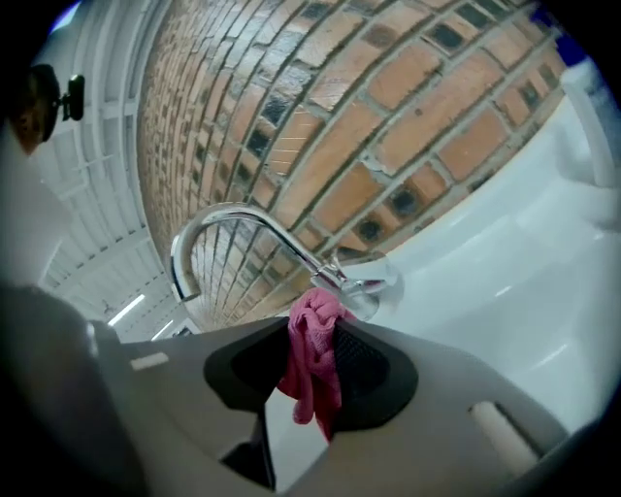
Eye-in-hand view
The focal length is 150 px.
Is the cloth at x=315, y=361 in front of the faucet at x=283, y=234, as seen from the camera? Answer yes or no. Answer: Yes.
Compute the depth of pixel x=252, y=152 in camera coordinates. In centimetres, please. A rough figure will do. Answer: Roughly 24 cm from the viewpoint.
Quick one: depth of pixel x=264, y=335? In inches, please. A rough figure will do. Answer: Maybe 3 in.
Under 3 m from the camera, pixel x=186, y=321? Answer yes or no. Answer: No.
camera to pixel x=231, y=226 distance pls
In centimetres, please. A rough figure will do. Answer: Roughly 37 cm from the viewpoint.
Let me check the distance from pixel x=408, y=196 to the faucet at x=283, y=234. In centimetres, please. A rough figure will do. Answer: About 18 cm.
